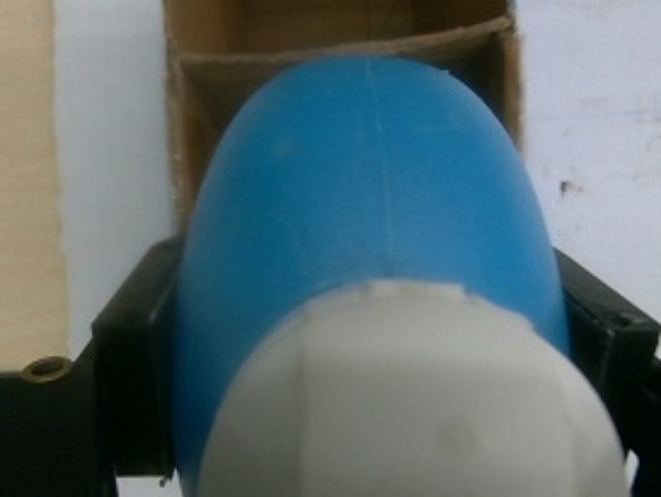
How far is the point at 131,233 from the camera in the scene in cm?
32.0

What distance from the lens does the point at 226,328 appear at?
0.071 metres

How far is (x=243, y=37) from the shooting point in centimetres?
29.6

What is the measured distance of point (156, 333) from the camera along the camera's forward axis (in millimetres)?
74

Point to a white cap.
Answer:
[403,403]

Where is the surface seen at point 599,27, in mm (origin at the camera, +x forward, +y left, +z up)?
(311, -154, 127)

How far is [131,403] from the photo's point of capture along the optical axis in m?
0.074

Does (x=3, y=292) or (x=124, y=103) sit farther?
(x=3, y=292)

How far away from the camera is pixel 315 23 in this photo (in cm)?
30.8

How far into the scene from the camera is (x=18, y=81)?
1.098 feet

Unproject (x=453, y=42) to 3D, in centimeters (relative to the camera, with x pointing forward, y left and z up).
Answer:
(15.1, -3.5, 5.8)

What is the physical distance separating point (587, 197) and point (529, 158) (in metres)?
0.040

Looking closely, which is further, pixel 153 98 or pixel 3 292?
pixel 3 292

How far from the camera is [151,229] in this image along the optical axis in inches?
12.56

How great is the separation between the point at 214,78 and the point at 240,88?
11 millimetres

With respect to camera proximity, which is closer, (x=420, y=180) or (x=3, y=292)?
(x=420, y=180)

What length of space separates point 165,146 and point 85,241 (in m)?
0.079

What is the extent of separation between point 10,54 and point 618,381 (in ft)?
1.276
